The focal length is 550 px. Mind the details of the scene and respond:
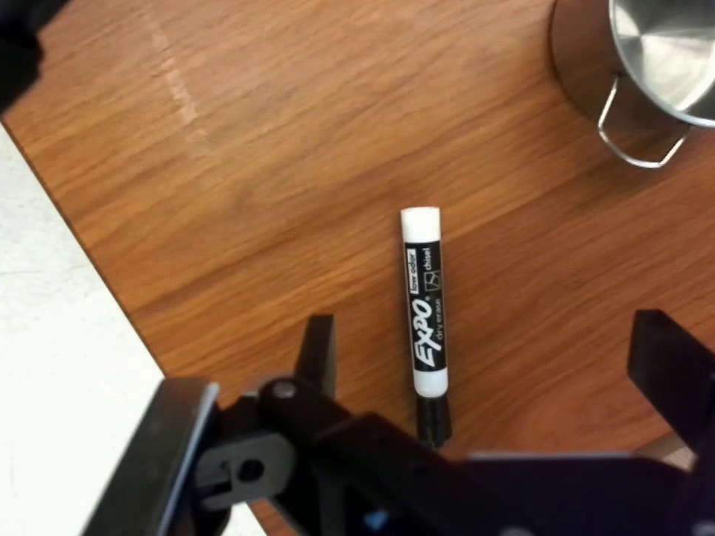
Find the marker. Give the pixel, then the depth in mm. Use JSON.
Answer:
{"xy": [424, 312], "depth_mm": 257}

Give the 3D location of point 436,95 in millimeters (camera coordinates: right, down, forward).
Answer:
(37, -80, 253)

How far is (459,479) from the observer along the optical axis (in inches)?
3.14

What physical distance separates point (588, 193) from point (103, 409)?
102.1 centimetres

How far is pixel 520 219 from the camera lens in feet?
0.86

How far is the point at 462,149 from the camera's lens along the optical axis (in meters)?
0.26

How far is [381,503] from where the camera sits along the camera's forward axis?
82mm

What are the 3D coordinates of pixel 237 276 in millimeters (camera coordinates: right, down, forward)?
(-57, 4, 267)

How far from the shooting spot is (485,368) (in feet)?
0.90

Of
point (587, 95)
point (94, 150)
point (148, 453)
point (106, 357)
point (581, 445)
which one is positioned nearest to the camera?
point (148, 453)

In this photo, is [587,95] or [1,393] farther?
[1,393]

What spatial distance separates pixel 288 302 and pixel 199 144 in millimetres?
84

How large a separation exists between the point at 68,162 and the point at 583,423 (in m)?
0.28

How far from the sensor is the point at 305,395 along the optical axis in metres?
0.11

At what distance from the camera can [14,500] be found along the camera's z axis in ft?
3.49

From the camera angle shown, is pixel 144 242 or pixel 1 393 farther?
pixel 1 393

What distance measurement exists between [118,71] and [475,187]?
0.17 metres

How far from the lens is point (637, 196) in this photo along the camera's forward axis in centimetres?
26.0
